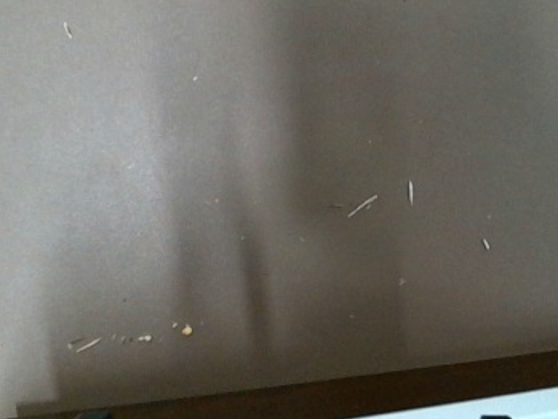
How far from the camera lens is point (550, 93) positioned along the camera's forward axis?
288 millimetres

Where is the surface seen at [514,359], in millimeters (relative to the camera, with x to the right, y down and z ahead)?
(116, 74, 296)

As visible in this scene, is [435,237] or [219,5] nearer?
[219,5]

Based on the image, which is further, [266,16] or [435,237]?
[435,237]

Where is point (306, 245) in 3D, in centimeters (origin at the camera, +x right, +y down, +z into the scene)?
(1.3, 1.7, 29.2)

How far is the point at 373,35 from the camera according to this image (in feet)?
0.912

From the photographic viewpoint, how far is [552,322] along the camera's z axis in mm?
308

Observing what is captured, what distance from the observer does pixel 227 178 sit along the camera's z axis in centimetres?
28.4

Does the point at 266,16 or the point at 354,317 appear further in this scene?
the point at 354,317

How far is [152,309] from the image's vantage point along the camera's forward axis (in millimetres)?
292

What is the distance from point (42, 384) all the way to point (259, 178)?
0.448 feet

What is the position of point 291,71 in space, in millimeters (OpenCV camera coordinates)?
(6, -62, 278)

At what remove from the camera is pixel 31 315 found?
28.8 centimetres

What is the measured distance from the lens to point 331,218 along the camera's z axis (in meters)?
0.291

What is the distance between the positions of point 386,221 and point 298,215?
4.2 centimetres

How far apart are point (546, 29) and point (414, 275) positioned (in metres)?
0.134

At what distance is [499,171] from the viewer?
0.293m

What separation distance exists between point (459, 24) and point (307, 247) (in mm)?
126

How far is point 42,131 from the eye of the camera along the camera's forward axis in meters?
0.275

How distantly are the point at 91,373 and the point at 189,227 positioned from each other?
8.1 centimetres

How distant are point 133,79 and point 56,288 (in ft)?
0.326
